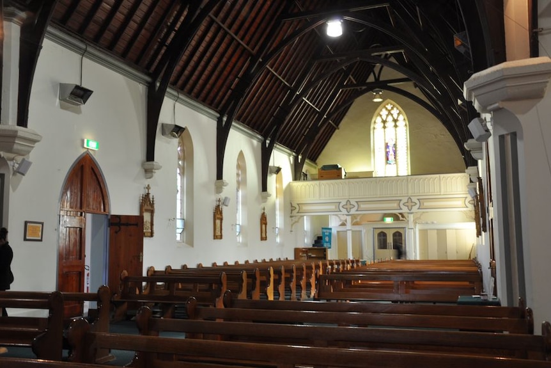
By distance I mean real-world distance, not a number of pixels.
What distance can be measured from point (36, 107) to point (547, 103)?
7241 millimetres

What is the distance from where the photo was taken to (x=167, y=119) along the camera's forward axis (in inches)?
472

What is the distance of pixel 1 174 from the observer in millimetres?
7539

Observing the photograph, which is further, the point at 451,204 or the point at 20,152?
the point at 451,204

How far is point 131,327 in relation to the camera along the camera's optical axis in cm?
788

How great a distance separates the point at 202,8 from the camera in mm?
11156

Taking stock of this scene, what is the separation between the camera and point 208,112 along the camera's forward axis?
13898 mm

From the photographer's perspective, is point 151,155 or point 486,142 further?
point 151,155

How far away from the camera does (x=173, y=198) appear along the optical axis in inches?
476

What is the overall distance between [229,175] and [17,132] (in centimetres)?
835

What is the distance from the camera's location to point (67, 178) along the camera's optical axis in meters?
8.89

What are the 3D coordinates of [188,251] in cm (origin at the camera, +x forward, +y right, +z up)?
(1257, -209, -160)

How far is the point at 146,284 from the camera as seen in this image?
357 inches

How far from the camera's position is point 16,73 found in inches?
303

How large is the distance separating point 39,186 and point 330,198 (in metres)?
12.1

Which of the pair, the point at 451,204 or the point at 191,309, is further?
the point at 451,204

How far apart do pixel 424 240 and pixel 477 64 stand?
1685 cm

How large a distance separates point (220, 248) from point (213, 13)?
239 inches

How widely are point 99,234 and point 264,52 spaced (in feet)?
22.8

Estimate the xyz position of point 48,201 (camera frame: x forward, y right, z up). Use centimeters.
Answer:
(841, -363, -29)

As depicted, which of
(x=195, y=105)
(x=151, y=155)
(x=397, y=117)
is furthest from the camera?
(x=397, y=117)

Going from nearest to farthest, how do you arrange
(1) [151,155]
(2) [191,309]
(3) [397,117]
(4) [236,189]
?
(2) [191,309] → (1) [151,155] → (4) [236,189] → (3) [397,117]

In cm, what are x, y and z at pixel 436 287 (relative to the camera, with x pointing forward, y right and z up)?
(870, 267, -171)
